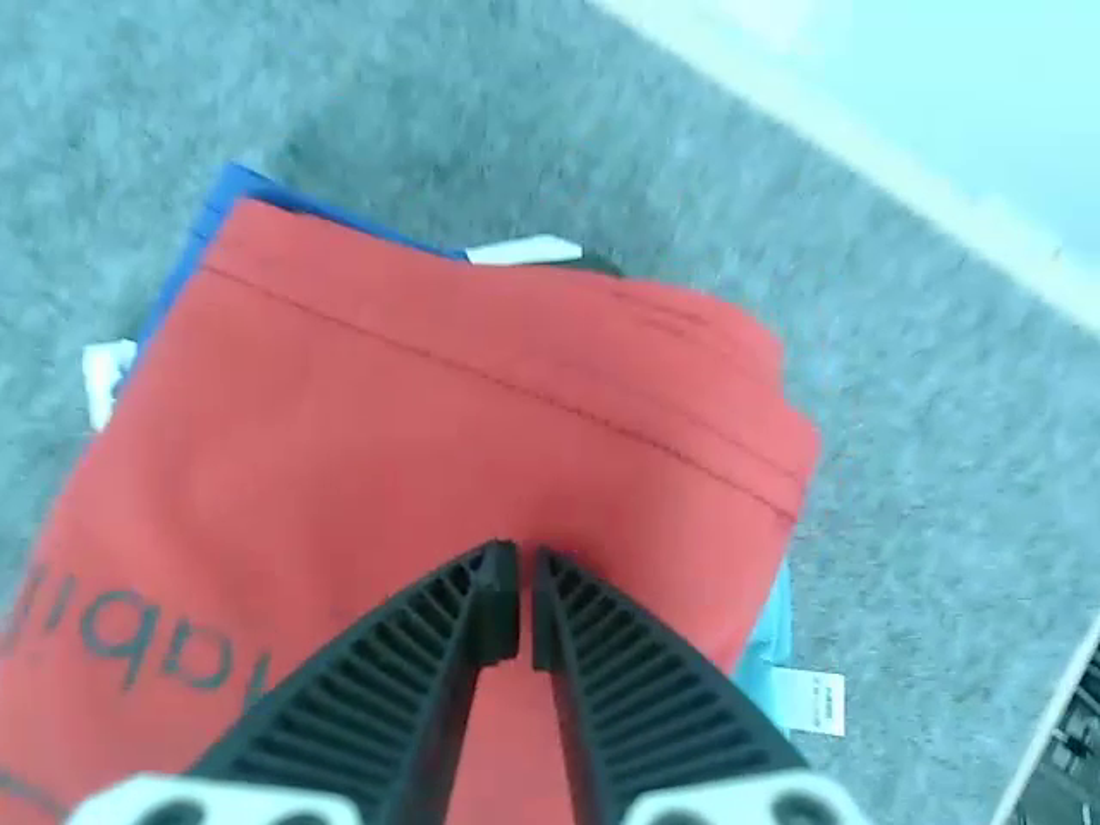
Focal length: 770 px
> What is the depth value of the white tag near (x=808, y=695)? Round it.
0.19 m.
